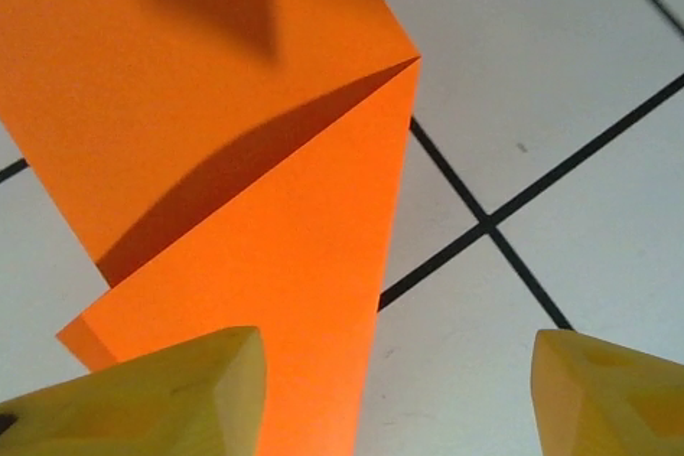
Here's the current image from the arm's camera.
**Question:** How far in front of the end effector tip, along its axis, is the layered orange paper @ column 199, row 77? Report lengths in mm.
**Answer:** 52

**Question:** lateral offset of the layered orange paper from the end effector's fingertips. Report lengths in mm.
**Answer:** 44 to the left

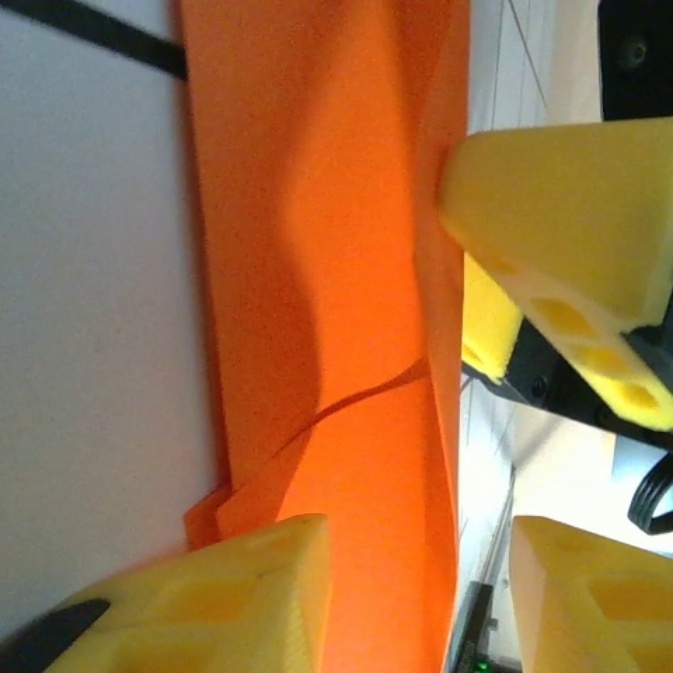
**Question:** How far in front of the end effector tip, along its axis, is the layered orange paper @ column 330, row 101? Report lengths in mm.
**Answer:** 38

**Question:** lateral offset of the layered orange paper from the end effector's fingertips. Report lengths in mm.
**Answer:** 16 to the left

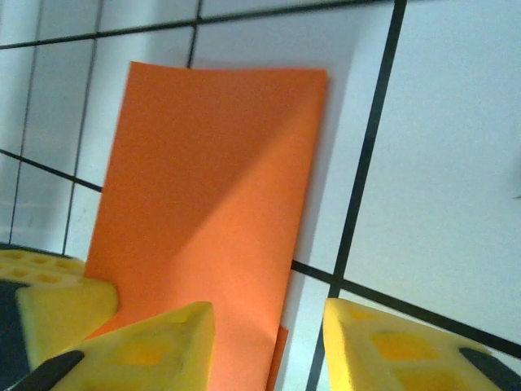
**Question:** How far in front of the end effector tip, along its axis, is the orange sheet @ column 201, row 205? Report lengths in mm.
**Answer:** 62

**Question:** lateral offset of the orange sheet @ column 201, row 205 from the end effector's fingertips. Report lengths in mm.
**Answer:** 29 to the left

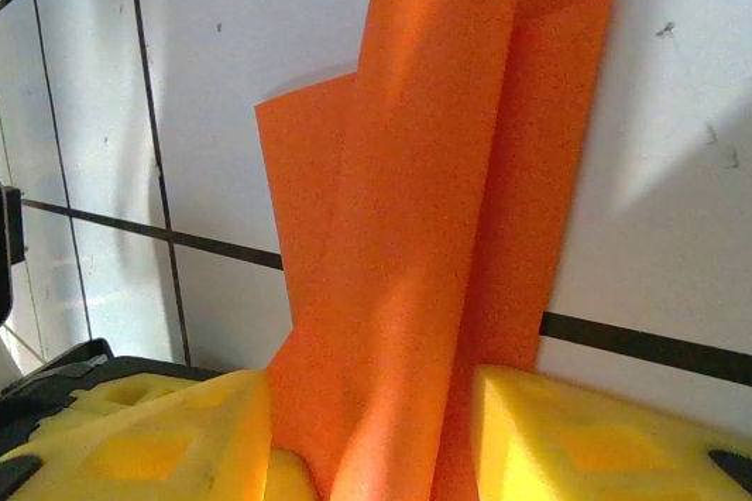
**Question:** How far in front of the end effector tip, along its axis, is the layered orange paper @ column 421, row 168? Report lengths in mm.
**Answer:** 8

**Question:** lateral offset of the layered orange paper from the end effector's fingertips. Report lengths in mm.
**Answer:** 7 to the right

